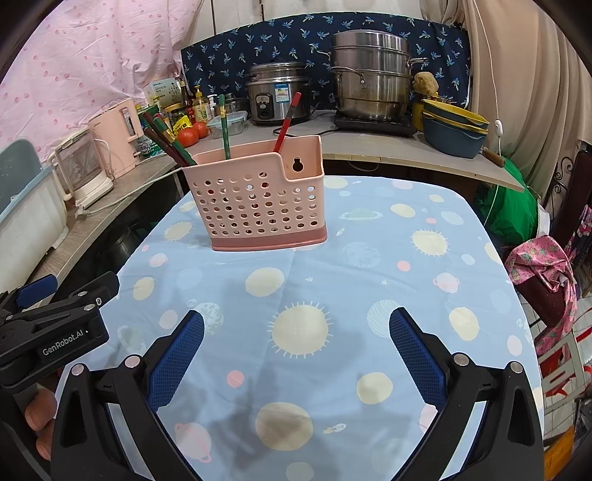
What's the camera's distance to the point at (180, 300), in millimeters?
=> 283
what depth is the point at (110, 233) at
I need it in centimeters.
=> 52.0
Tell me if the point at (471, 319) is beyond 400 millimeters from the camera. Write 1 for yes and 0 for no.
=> 0
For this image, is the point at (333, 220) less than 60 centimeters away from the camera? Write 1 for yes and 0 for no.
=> 1
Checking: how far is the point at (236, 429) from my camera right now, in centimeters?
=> 16.3
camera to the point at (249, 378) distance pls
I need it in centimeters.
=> 20.4
